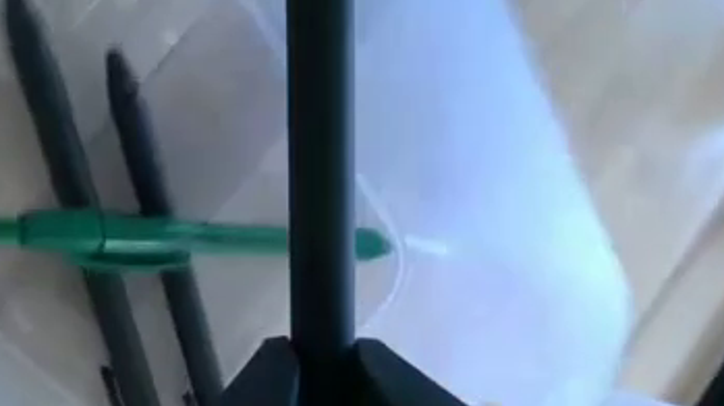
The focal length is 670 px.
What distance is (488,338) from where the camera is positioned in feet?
0.955

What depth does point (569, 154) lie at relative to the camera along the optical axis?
0.991 feet

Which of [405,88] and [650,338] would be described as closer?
[405,88]

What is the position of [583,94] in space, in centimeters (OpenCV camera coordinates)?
(9.1, -4.5, 30.1)

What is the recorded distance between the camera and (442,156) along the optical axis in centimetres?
25.6

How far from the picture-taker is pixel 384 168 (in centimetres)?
24.0

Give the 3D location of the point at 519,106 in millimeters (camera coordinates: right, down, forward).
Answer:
(60, -37, 277)

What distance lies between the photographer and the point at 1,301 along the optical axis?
0.165 meters

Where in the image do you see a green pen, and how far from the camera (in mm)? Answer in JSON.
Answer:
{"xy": [171, 241], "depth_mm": 168}

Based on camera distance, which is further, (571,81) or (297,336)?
(571,81)

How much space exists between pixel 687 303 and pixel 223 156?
295 millimetres

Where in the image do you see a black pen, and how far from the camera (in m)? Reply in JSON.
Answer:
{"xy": [318, 127], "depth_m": 0.099}

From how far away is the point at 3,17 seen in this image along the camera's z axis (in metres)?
0.156

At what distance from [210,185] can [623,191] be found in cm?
21.2

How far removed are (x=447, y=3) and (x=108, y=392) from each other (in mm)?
171

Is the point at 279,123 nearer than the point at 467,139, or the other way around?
the point at 279,123

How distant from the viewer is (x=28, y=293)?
0.169 metres

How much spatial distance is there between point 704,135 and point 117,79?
300mm

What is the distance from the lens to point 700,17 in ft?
1.122
